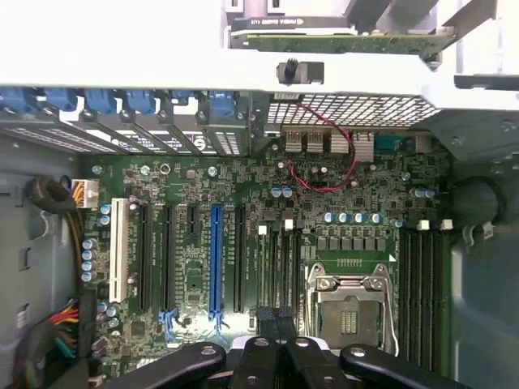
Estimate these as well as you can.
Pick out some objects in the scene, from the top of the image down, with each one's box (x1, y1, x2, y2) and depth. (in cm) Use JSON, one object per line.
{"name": "red cable", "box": [288, 103, 358, 192], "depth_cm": 25.5}
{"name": "green motherboard", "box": [84, 150, 450, 379], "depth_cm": 27.0}
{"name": "black cable bundle", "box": [25, 176, 84, 290], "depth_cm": 21.8}
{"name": "multicolored power cable", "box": [49, 300, 79, 358], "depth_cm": 24.2}
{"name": "red cable", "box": [50, 310, 78, 322], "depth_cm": 24.8}
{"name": "black cable bundle", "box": [13, 320, 58, 388], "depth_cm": 20.8}

